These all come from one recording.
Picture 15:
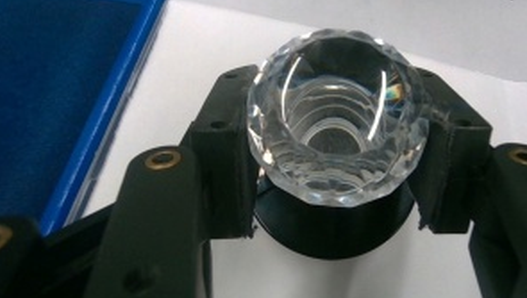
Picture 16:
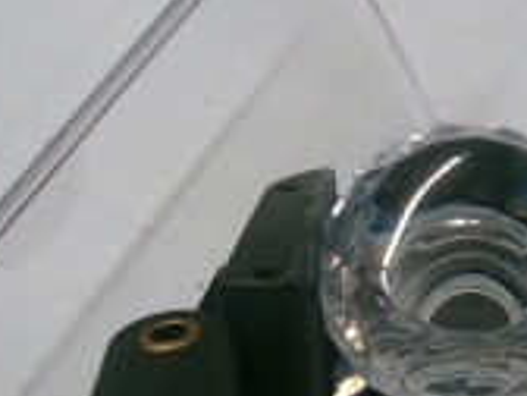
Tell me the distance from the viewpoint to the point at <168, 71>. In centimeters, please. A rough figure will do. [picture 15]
17cm.
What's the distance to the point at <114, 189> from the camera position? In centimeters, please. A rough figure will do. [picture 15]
16cm.
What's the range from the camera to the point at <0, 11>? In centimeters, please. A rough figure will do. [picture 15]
18cm.
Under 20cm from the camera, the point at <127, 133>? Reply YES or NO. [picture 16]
NO.
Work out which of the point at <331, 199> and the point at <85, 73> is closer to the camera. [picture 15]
The point at <331, 199>.
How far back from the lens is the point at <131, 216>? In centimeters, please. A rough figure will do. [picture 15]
6cm.
